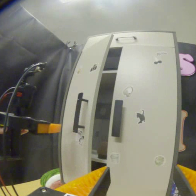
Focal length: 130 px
camera range to the shoe cabinet at (127, 118) (m) ... 0.438
closest to lens, pixel (63, 69) or pixel (158, 188) ... pixel (158, 188)
distance from camera to pixel (53, 93) (m) ... 0.964
front-most of pixel (165, 140), pixel (77, 34) ... pixel (165, 140)
nearer the camera, pixel (152, 179) or pixel (42, 74) ... pixel (152, 179)
distance from pixel (53, 93) to the shoe cabinet at (127, 118) (m) ... 0.720
pixel (152, 179) distance from pixel (165, 140) (m) ... 0.180
